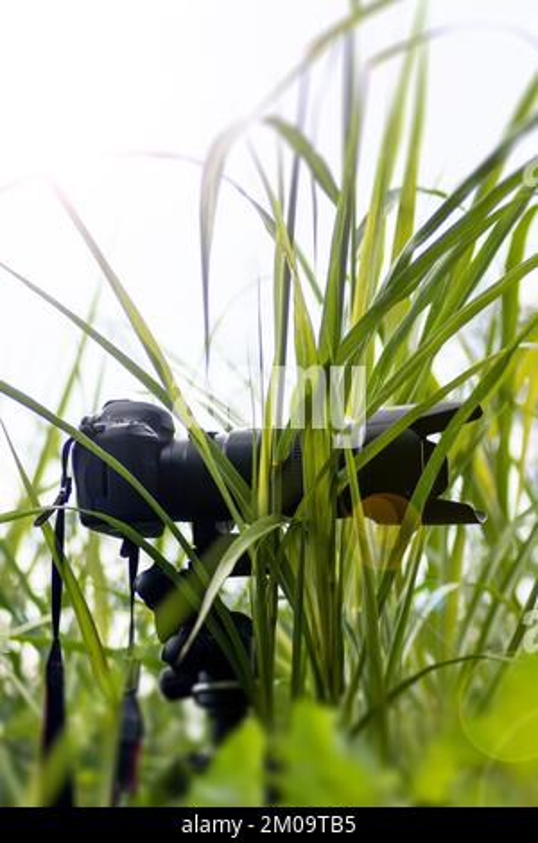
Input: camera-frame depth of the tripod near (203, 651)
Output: 126.6 cm
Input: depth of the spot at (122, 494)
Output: 130.3 cm
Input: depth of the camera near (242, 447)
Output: 131.0 cm
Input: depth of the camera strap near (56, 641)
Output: 111.2 cm
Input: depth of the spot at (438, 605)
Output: 169.4 cm
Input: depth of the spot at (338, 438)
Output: 123.2 cm
